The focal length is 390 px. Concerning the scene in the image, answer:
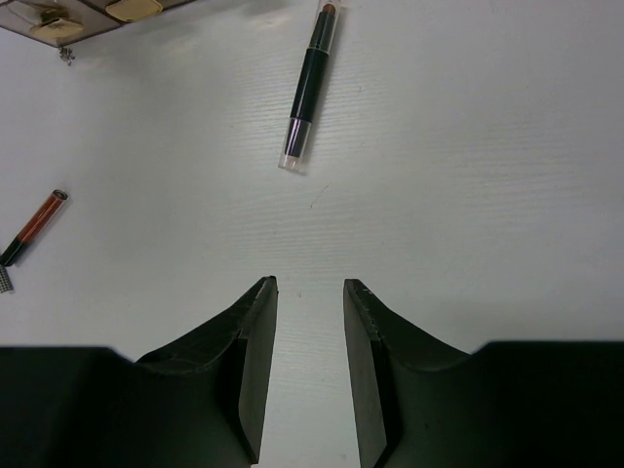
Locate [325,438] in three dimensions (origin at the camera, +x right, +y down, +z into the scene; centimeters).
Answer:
(1.3, 16.1, 29.8)

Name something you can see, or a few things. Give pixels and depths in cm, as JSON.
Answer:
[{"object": "red pencil", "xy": [34, 227], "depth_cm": 36.3}, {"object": "black pencil", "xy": [310, 82], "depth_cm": 26.7}]

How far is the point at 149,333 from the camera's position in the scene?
34.2 cm

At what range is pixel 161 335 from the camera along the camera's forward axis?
0.338 metres

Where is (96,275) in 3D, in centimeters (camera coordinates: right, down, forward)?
(-19.8, 4.0, 35.5)

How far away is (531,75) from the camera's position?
23.7 cm

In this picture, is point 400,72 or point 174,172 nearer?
point 400,72

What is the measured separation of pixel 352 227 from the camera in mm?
278

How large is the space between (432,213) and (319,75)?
123 millimetres

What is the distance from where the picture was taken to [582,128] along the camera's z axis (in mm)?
230

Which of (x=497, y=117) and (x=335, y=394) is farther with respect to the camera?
(x=335, y=394)

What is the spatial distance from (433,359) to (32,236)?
0.416 m

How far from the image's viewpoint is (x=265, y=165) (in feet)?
0.969

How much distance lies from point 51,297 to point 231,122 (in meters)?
0.257

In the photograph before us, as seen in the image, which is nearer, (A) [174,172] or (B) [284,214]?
(B) [284,214]

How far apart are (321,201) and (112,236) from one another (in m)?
0.199

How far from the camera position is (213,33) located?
301 millimetres

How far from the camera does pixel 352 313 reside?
128mm
